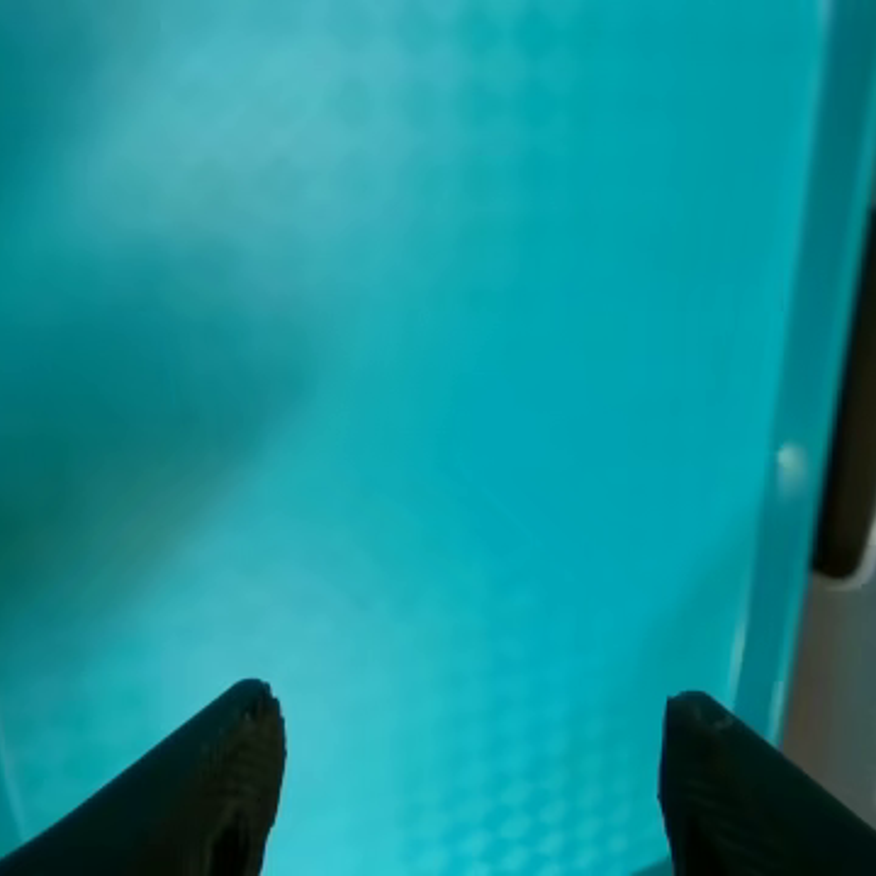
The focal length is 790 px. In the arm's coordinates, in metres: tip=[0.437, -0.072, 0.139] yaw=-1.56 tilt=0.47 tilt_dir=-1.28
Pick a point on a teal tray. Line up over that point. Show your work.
Teal tray: pixel (307, 305)
Where the gripper would land: (246, 411)
Error right in the image ≈ 0.019 m
Error up in the image ≈ 0.028 m
Image right, in the arm's axes = (cos(yaw), sin(yaw)) = (cos(-1.56), sin(-1.56)) = (0.011, -1.000)
Image up, in the arm's axes = (-sin(yaw), cos(yaw)) = (1.000, 0.011)
Move = error right × image right + error up × image up = 0.019 × (0.011, -1.000) + 0.028 × (1.000, 0.011) = (0.028, -0.019) m
Goal = tip + move = (0.437, -0.072) + (0.028, -0.019) = (0.465, -0.091) m
Length of the move = √(0.028² + (-0.019)²) = 0.034 m
Lined up to begin with (within 0.02 m)? 0.034 ≥ 0.02, so no
